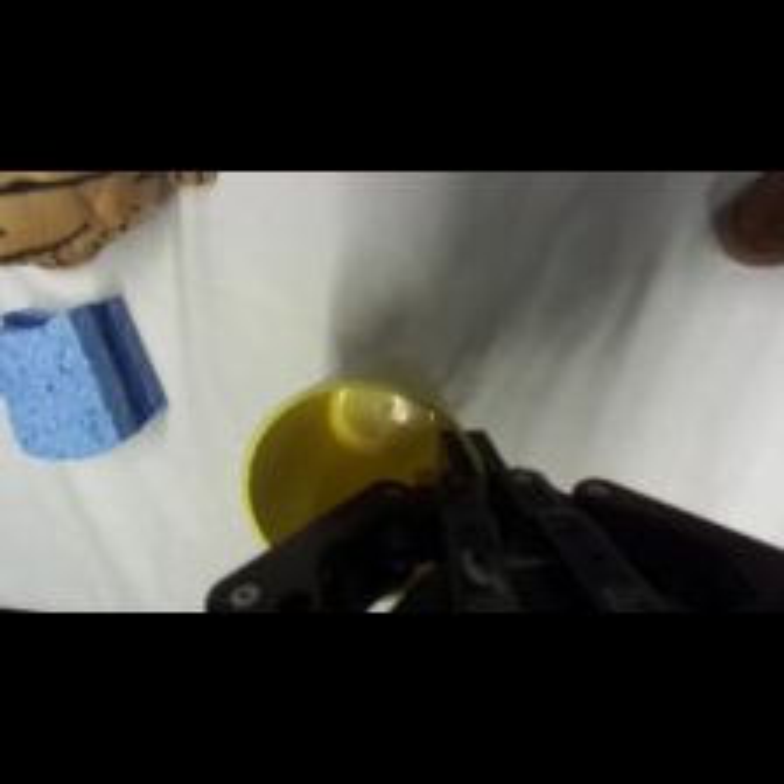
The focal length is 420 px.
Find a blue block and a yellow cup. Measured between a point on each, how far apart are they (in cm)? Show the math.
Blue block: pixel (75, 376), depth ≈ 20.7 cm
Yellow cup: pixel (337, 460), depth ≈ 19.8 cm
Gap in the image plane ≈ 13.5 cm
Depth gap = 20.7 - 19.8 = 0.9 cm
Total distance = sqrt(gap in the image plane^2 + depth gap^2) = sqrt(13.5^2 + 0.9^2) = 13.5 cm
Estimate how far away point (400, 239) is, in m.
0.211
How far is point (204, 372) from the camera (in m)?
0.246
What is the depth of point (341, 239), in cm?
21.3
